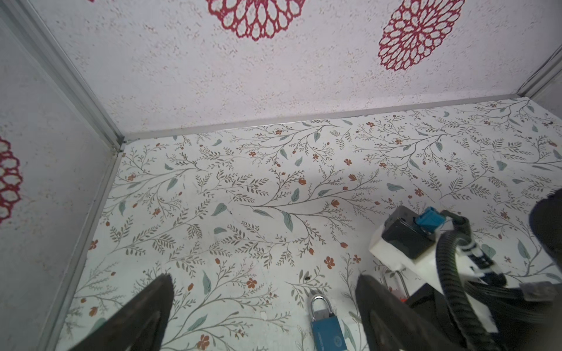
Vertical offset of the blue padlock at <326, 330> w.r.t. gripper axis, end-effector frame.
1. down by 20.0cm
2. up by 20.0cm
1
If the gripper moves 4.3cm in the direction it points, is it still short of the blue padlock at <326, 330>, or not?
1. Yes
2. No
1
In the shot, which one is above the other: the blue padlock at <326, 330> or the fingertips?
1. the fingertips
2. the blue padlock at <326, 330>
1
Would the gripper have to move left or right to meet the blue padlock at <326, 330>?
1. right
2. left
1
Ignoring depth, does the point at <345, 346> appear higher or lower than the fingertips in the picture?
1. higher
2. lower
2
